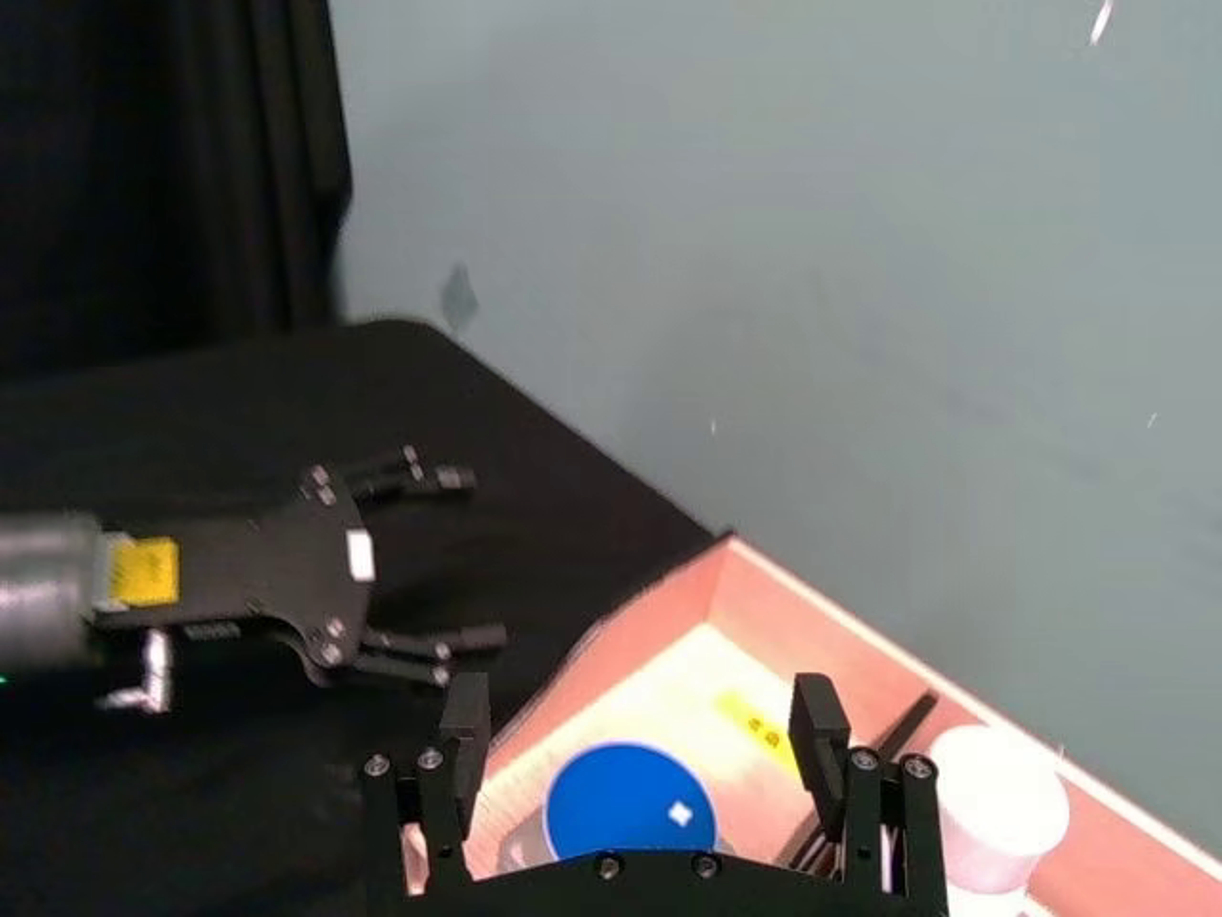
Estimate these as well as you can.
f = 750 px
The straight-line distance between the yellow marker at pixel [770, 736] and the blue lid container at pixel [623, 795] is 12.4 cm.
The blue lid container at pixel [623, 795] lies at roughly 22.5 cm from the camera.
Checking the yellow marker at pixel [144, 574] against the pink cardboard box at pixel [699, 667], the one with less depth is the yellow marker.
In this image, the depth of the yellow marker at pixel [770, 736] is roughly 32.7 cm.
